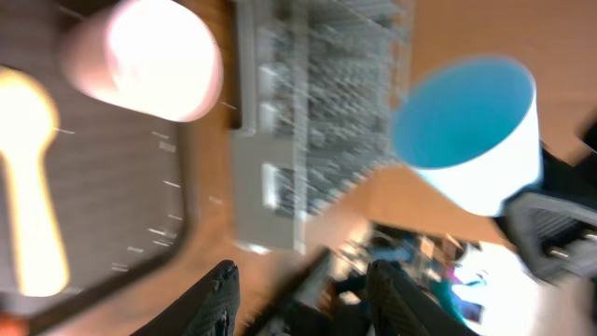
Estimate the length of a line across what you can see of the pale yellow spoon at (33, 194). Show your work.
Physical size ≈ 15.8 cm
Edges: (25, 75), (40, 296)
Size in the image = √((40 − 25)² + (296 − 75)²) = 222 px
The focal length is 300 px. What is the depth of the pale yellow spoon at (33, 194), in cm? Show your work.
Depth = focal length × physical size ÷ size in the image = 300 × 15.8 ÷ 222 = 21.4 cm
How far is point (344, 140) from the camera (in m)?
0.64
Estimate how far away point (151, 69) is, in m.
0.19
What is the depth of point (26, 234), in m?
0.21
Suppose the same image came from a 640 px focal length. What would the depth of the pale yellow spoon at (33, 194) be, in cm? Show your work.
Depth = focal length × physical size ÷ size in the image = 640 × 15.8 ÷ 222 = 45.5 cm
